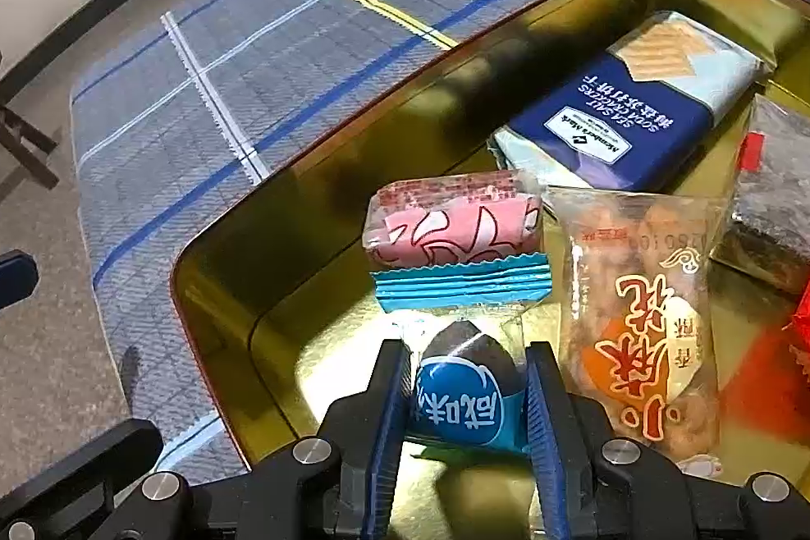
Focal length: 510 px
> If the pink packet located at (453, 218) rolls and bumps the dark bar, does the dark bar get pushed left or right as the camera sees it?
Right
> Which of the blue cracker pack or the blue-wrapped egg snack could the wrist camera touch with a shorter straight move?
The blue-wrapped egg snack
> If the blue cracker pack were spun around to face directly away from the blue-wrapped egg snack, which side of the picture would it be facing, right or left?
Right
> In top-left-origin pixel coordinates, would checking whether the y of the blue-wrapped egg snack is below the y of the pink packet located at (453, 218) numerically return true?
No
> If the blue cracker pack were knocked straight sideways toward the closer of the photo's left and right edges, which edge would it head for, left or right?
Right
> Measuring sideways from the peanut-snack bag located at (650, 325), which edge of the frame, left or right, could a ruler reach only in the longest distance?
Left
